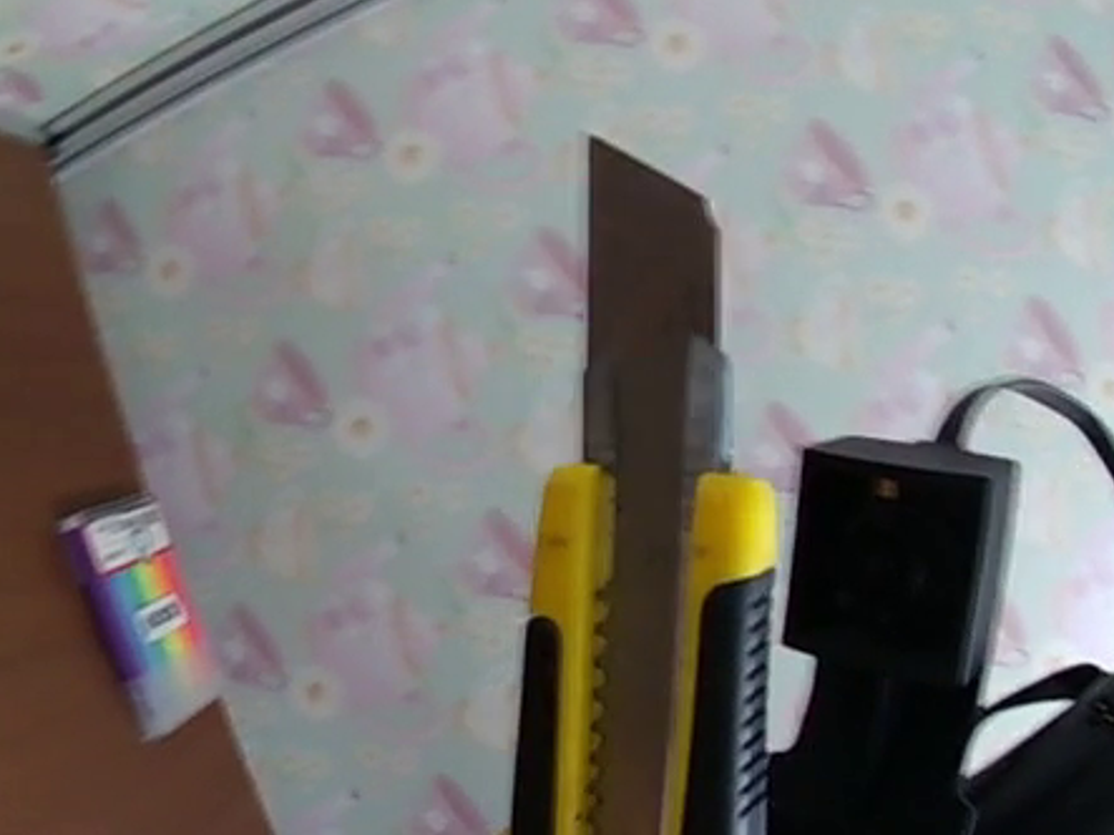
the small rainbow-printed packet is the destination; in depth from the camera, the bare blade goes farther
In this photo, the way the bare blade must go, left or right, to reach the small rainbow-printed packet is left.
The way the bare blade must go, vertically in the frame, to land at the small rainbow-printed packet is down.
